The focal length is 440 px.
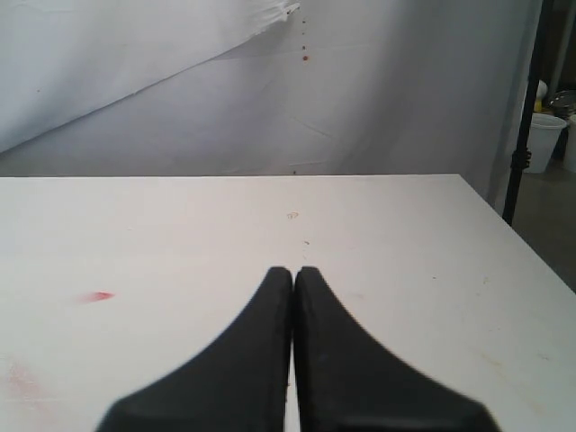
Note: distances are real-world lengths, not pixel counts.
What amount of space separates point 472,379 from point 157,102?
792 millimetres

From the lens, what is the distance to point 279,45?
906 millimetres

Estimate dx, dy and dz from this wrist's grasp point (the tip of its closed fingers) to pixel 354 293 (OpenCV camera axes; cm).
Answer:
(6.6, 6.3, 32.7)

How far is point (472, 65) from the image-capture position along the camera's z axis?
93.7cm

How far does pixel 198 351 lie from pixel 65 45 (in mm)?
741

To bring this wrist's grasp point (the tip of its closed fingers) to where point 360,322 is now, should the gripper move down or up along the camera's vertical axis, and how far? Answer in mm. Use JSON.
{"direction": "down", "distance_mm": 81}

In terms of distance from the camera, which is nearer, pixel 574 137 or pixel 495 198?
pixel 495 198

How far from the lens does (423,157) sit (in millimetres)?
1029

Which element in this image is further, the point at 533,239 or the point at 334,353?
the point at 533,239

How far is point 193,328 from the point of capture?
39.8cm

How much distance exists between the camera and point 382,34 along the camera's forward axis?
0.909 meters

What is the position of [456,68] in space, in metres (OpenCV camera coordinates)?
(0.357, -0.273, 0.942)

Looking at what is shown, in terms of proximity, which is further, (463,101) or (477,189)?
(477,189)

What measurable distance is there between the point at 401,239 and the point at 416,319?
14.4cm

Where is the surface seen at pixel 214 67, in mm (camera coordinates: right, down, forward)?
(-148, -269, 911)

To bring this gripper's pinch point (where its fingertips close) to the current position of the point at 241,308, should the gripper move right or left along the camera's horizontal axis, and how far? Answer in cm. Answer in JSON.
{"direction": "left", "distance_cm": 4.5}

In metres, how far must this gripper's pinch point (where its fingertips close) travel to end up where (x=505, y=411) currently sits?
0.290

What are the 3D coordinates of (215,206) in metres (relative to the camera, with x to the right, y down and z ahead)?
(-0.098, 0.011, 0.609)

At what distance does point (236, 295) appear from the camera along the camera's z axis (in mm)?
440

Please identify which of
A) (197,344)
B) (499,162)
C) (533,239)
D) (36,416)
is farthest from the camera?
(533,239)

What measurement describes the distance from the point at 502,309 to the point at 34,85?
2.991 feet

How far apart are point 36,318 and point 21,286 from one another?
59 millimetres

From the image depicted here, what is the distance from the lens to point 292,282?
0.361ft

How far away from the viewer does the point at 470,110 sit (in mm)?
981

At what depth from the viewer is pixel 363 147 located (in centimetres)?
101.1

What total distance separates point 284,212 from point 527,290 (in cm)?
29.5

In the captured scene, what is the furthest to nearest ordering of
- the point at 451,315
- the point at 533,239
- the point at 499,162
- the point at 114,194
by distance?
the point at 533,239, the point at 499,162, the point at 114,194, the point at 451,315
